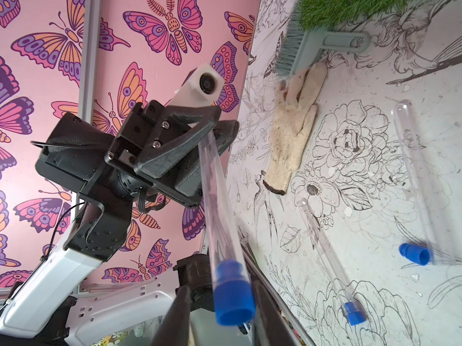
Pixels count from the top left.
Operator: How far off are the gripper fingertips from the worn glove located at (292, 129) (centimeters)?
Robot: Approx. 33.2 cm.
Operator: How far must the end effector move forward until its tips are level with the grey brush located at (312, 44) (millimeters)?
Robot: Approx. 357 mm.
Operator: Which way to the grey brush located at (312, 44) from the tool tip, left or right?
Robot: Right.
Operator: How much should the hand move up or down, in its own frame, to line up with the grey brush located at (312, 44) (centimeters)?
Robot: 10.2 cm up.
